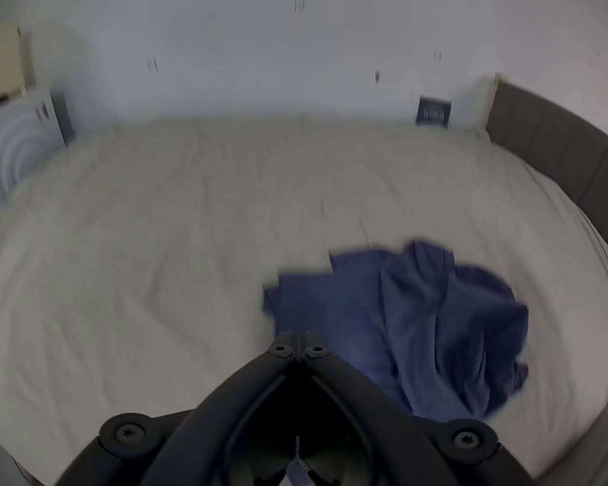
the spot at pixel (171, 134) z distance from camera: 0.705 metres.
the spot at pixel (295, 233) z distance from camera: 0.388 metres.
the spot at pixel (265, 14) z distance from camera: 0.660 metres.
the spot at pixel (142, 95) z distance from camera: 0.835 metres.
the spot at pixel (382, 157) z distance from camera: 0.608 metres.
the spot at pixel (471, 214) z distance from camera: 0.449 metres.
